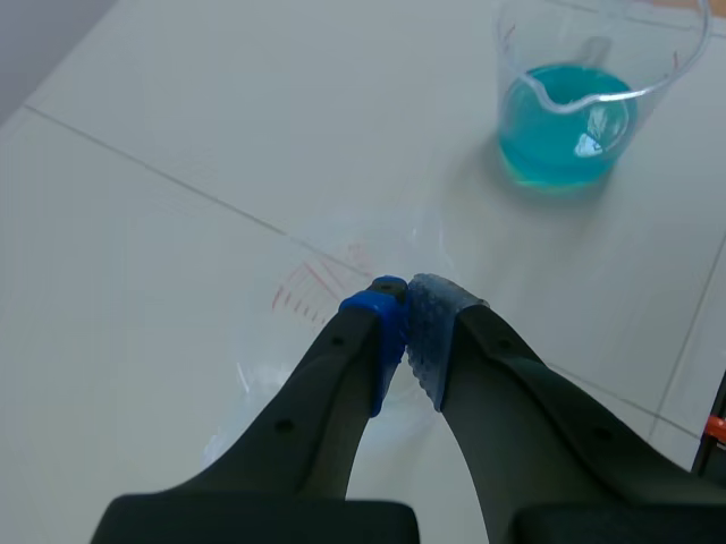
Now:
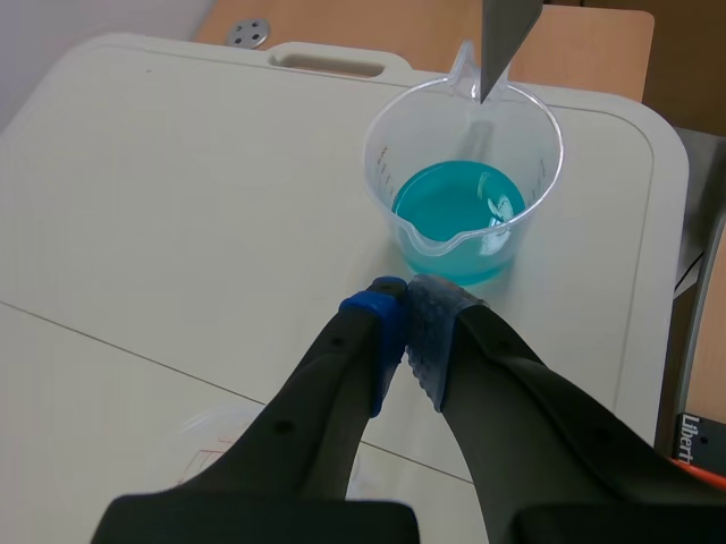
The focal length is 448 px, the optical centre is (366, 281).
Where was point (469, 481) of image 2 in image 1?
hidden
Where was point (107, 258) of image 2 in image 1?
[208, 122]
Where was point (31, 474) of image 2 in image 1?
[120, 298]
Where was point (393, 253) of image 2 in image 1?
[490, 150]
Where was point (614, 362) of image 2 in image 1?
[703, 276]
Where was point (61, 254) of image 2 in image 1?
[165, 114]
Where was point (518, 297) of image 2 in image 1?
[613, 205]
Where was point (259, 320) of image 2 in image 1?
[349, 193]
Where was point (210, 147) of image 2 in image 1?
[319, 34]
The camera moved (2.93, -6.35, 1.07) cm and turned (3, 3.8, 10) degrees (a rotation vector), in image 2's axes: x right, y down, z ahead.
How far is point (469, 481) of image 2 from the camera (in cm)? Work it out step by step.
In image 1: hidden, so can't triangulate
Estimated depth ≈ 23.0 cm
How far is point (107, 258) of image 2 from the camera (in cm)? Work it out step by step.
In image 1: (208, 122)
Lens distortion: small
With the camera's turn undone = (208, 122) rotated by (-3, -3.8, -10) degrees = (153, 176)
Shift in y = 176 - 258 = -82 px
Pixels from centre = 176 - 281 = -105 px
Depth = (focal length × move down - pixels from centre × move ahead) / shift = (448 × (-6.35) - (-105) × 1.07) / (-82) = (-2844.8 - (-112.35)) / (-82) = -2732.45 / (-82) = 33.3 cm
